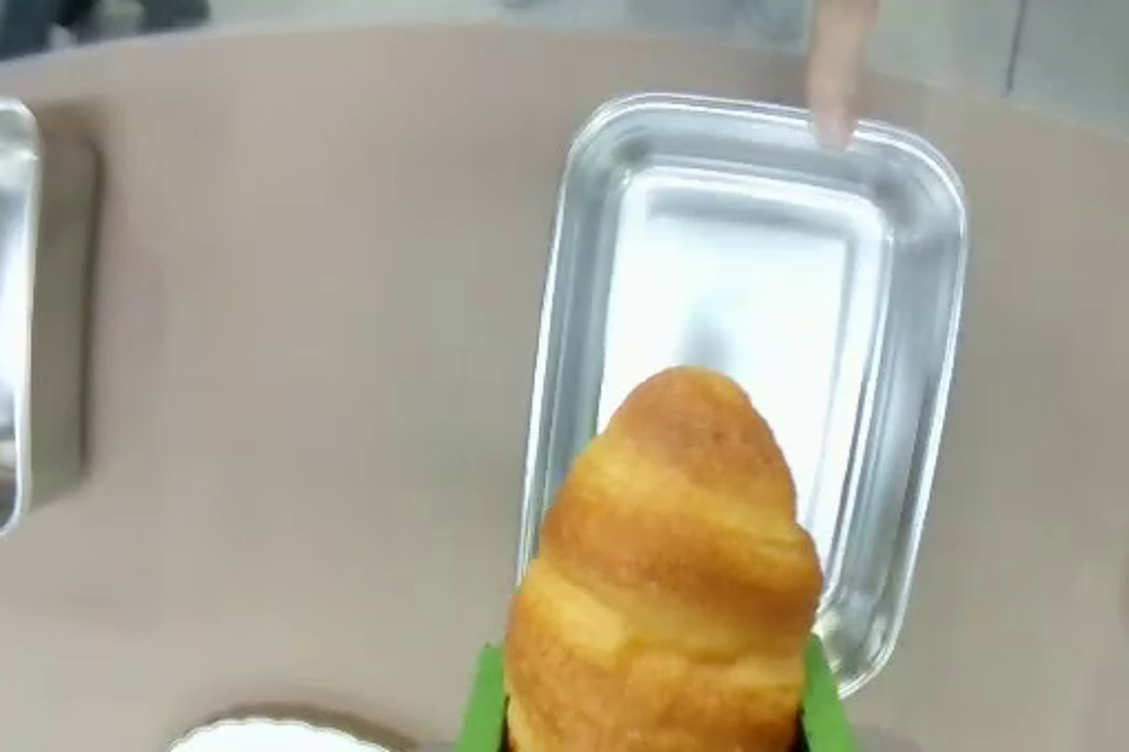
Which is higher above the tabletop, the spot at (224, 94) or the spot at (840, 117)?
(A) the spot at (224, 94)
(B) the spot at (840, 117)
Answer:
(B) the spot at (840, 117)
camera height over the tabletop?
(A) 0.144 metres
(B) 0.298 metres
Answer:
(B) 0.298 metres
